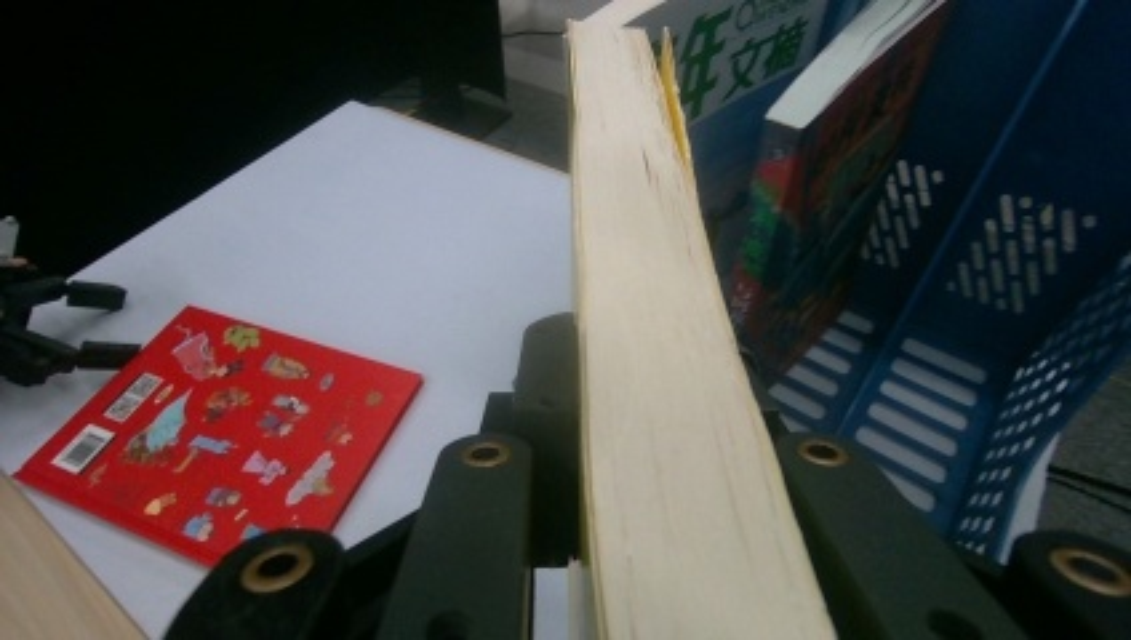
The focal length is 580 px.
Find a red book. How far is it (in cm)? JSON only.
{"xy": [222, 446], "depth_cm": 42.1}
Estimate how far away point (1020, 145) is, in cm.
32.8
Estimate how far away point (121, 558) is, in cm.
38.4
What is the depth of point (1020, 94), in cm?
31.1
